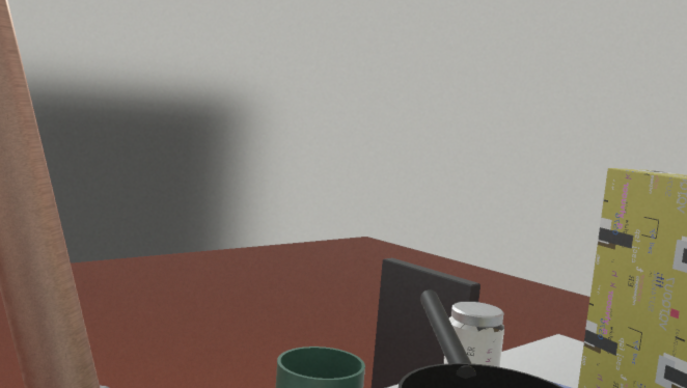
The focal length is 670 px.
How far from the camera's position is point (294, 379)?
0.595 meters

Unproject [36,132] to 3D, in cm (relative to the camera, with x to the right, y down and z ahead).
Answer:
(-20.1, -4.0, 43.6)

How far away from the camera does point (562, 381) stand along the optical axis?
2.932ft

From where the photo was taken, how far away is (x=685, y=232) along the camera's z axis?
1.828 ft

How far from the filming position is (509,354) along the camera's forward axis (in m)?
0.983

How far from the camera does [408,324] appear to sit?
2325 mm

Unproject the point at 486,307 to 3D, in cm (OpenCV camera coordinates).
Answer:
(18.7, 14.9, 86.8)

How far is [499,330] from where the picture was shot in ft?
2.750

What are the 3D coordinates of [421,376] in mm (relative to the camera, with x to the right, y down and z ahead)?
(76, 177, 641)

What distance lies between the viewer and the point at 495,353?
0.838 m

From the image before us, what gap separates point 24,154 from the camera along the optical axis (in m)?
0.423

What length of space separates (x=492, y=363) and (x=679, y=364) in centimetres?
30.3

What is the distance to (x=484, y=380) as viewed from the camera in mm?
664
